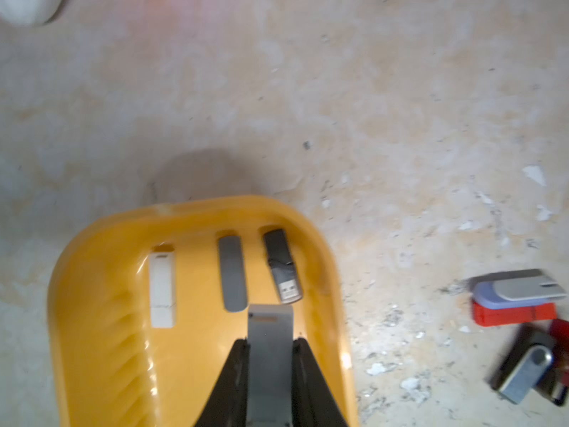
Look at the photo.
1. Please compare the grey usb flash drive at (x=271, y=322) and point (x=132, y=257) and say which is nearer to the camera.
grey usb flash drive at (x=271, y=322)
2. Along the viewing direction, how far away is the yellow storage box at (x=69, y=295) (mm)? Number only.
146
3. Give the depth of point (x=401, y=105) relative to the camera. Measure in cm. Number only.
19.7
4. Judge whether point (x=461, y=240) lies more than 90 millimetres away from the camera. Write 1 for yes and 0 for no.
1
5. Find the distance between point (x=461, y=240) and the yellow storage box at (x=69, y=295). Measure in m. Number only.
0.284
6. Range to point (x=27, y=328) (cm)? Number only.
19.5
